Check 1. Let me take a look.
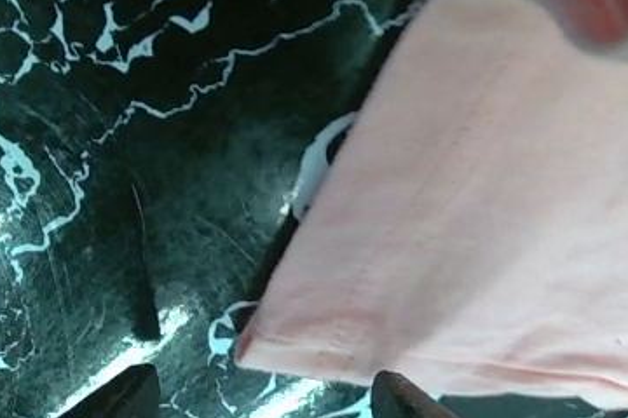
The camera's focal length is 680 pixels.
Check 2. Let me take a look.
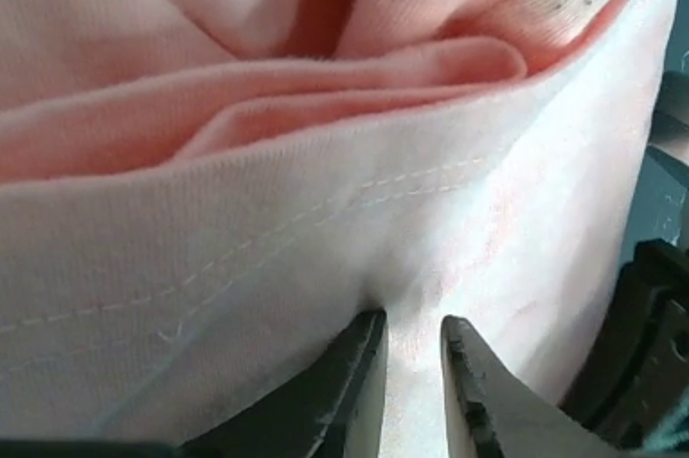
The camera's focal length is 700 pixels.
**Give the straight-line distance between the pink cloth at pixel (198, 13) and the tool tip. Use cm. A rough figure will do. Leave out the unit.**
8

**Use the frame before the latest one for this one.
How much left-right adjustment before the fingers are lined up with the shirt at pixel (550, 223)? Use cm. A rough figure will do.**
right: 6

